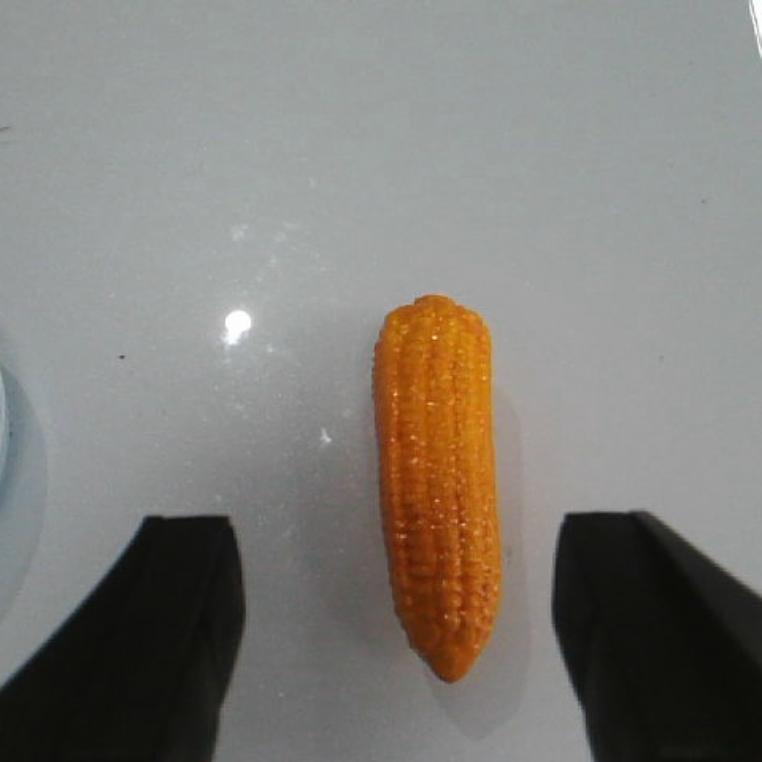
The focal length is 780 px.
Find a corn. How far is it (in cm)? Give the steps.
Location: (432, 357)
Edge pixels: (428, 295), (449, 681)
Size in pixels = sqrt((449 - 428)^2 + (681 - 295)^2) = 387 px
Actual size ≈ 13.8 cm
Distance = focal length * actual size / size in pixels = 780 * 13.8 / 387 = 27.8 cm
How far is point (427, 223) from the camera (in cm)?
36.9
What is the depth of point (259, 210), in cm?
37.8
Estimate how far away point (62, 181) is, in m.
0.394
